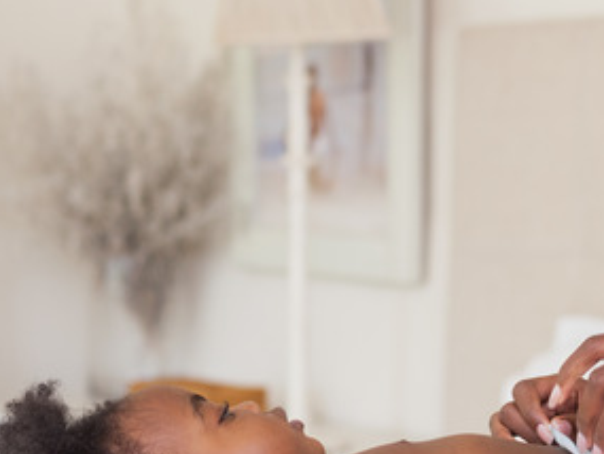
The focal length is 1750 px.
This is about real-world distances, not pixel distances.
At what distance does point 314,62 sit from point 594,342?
2767 millimetres

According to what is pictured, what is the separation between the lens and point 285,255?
13.3ft

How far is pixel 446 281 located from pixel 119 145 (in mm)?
1016

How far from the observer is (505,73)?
3313mm

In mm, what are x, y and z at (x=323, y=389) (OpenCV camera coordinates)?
(50, 375, 4063)

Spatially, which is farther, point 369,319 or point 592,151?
point 369,319

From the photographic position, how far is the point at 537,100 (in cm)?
324

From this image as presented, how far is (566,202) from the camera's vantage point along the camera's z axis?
126 inches

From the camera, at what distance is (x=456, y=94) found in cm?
343

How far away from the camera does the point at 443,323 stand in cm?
366

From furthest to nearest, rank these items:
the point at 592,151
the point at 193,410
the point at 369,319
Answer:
the point at 369,319, the point at 592,151, the point at 193,410

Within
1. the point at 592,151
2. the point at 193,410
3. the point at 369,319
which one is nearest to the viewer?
the point at 193,410

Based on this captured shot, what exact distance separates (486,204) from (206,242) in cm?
120

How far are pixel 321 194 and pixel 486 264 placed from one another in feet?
2.20

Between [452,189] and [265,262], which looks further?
[265,262]

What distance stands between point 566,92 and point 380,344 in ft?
3.02

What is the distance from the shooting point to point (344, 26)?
11.2ft

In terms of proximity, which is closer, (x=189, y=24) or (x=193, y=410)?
(x=193, y=410)

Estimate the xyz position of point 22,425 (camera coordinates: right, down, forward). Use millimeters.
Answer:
(-210, 149, 1343)

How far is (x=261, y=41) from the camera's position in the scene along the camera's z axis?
346 cm

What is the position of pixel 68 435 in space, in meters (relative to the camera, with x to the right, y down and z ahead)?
(-0.17, 0.16, 1.32)

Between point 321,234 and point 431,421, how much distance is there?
20.2 inches

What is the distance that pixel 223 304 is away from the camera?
4.40 metres
